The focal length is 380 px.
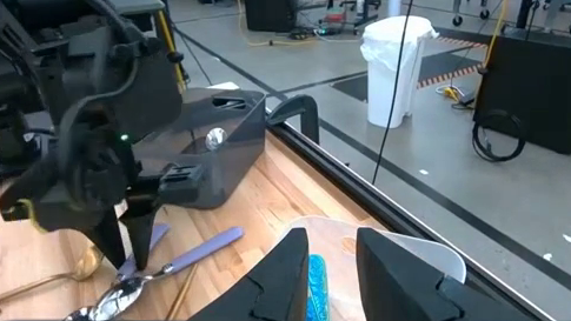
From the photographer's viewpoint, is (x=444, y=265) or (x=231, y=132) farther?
(x=231, y=132)

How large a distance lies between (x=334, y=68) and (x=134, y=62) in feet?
10.647

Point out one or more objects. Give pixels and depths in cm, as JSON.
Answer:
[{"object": "teal handle", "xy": [318, 298], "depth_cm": 29.7}]

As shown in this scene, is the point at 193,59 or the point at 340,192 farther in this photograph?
the point at 193,59

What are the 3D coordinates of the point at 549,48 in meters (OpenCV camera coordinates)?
(1.309, -0.555, 1.841)

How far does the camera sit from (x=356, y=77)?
10.451ft

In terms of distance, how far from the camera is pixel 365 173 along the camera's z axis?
76.60 inches

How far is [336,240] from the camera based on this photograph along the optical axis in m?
0.320

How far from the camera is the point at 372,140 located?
7.349 feet

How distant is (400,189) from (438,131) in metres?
0.698

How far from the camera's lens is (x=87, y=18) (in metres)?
0.307

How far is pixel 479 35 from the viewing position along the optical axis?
3567mm

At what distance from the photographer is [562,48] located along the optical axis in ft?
5.934

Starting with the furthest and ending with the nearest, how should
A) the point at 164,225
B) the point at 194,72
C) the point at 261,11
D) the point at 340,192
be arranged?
1. the point at 261,11
2. the point at 194,72
3. the point at 340,192
4. the point at 164,225

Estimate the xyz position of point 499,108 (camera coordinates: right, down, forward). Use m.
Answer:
(1.201, -0.290, 2.087)

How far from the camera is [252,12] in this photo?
176.35 inches

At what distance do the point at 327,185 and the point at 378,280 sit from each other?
1.356ft

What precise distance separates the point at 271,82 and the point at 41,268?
2887 millimetres
